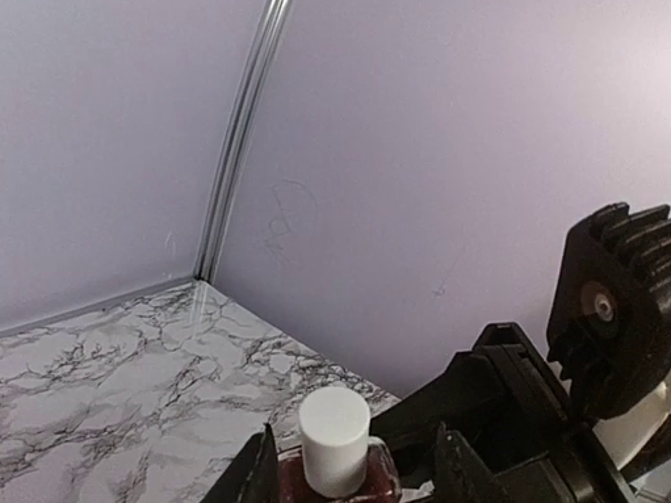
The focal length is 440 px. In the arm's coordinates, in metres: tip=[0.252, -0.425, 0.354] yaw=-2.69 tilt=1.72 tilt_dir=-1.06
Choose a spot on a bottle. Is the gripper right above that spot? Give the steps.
Bottle: at (339, 477)
Spot straight below the gripper: (356, 453)
Error right in the picture ≈ -0.002 m
Error up in the picture ≈ -0.001 m
Picture right, in the arm's axes = (cos(yaw), sin(yaw)) = (cos(-2.69), sin(-2.69)) = (-0.900, -0.436)
Picture up, in the arm's axes = (-sin(yaw), cos(yaw)) = (0.436, -0.900)
Move = error right × picture right + error up × picture up = -0.002 × (-0.900, -0.436) + (-0.001) × (0.436, -0.900) = (0.001, 0.002) m
Target = tip + move = (0.252, -0.425) + (0.001, 0.002) = (0.253, -0.423) m
Distance to move = √(0.001² + 0.002²) = 0.002 m
Lined up (within 0.02 m)? 0.002 < 0.02, so yes
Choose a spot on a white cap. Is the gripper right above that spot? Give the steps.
White cap: at (334, 416)
Spot straight below the gripper: (356, 453)
Error right in the picture ≈ -0.008 m
Error up in the picture ≈ -0.001 m
Picture right, in the arm's axes = (cos(yaw), sin(yaw)) = (cos(-2.69), sin(-2.69)) = (-0.900, -0.436)
Picture up, in the arm's axes = (-sin(yaw), cos(yaw)) = (0.436, -0.900)
Move = error right × picture right + error up × picture up = -0.008 × (-0.900, -0.436) + (-0.001) × (0.436, -0.900) = (0.007, 0.004) m
Target = tip + move = (0.252, -0.425) + (0.007, 0.004) = (0.259, -0.421) m
Distance to move = √(0.007² + 0.004²) = 0.008 m
Lined up (within 0.02 m)? 0.008 < 0.02, so yes
